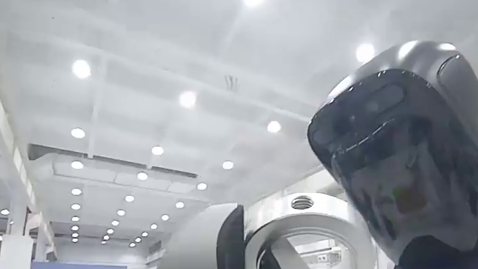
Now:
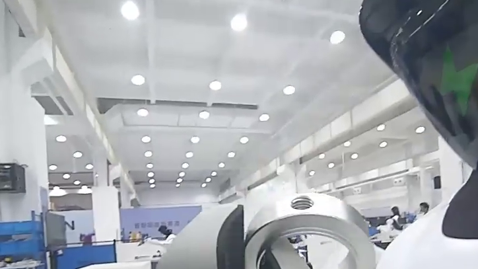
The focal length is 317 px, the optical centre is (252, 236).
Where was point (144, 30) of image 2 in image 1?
[92, 90]
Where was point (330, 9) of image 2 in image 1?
[271, 103]
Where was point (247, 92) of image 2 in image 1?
[187, 160]
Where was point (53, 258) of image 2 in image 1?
out of view
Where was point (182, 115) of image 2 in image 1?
[119, 174]
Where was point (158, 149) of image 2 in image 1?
[87, 203]
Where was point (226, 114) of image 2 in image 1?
[164, 178]
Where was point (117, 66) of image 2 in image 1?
[58, 117]
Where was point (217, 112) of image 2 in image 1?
[156, 175]
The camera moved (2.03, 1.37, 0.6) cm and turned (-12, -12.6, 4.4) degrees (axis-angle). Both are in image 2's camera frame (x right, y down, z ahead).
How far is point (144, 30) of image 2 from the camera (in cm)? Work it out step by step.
Match in image 1: (92, 90)
Lens distortion: too large to triangulate
Depth by eye ≈ 511.7 cm
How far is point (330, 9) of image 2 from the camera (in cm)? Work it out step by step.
Match in image 1: (271, 103)
Lens distortion: too large to triangulate
Depth by eye ≈ 470.4 cm
